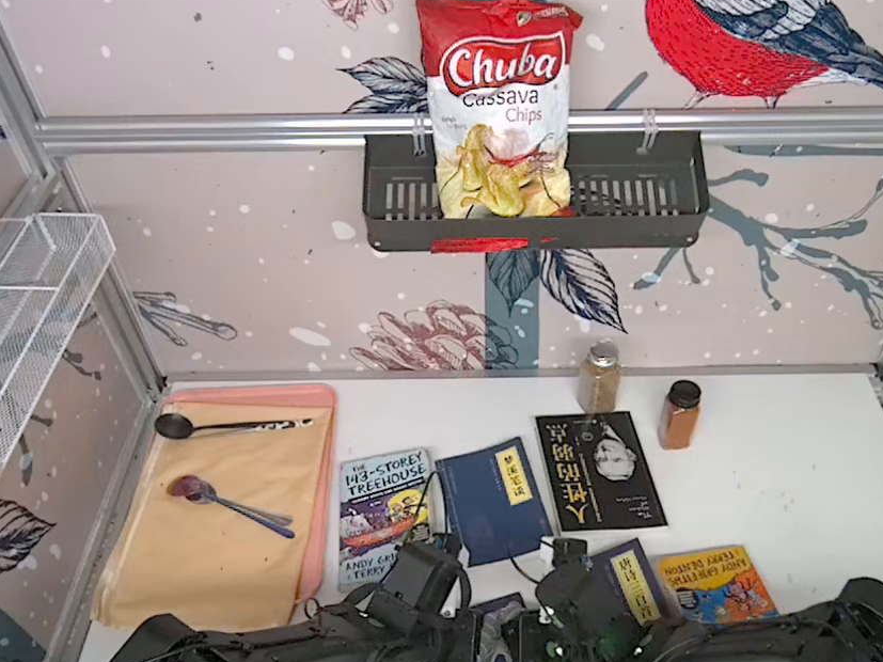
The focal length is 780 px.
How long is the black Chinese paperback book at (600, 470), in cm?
20.5
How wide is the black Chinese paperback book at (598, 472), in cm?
14.5
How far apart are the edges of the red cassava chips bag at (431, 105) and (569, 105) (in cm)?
15.2
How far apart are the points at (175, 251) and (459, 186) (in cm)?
46.7
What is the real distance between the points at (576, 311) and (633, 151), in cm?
31.3
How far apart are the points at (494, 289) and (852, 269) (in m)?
0.542
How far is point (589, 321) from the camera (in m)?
1.231
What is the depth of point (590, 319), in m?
1.230
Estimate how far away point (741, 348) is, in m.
1.255
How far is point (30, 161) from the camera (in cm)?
95.3
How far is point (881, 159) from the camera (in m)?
1.034
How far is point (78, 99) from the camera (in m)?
0.931
